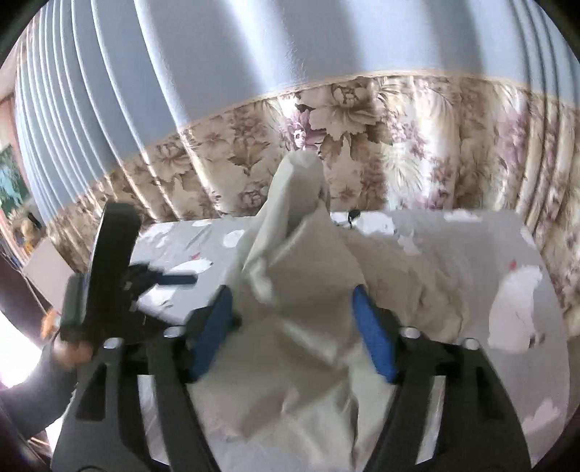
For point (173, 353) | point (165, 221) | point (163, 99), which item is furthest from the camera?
point (165, 221)

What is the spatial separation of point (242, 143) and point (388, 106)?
33.2 centimetres

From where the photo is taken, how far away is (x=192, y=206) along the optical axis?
2.125 feet

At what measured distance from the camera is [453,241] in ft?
0.920

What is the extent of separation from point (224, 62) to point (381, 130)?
1.184ft

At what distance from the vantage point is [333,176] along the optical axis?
0.453 meters

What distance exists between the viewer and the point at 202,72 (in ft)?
1.169

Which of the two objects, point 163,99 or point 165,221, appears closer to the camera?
point 163,99

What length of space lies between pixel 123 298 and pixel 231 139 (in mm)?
430

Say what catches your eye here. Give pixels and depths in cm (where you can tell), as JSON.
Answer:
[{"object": "floral curtain", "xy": [417, 145], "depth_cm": 35.2}, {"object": "pale blue pleated curtain", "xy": [254, 55], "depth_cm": 34.0}, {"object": "beige garment", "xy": [308, 291]}]

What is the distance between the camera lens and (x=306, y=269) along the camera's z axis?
0.126 metres

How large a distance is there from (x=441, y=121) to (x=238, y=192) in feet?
1.527

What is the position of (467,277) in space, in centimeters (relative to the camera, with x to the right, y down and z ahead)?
(23.8, 6.0, 22.6)

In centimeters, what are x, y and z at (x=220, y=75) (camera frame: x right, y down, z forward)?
(-14.7, -33.3, 37.1)

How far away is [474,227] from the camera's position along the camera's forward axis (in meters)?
0.282

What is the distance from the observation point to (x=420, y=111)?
301 mm

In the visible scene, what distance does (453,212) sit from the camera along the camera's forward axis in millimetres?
326

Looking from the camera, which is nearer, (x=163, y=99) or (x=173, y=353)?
(x=173, y=353)
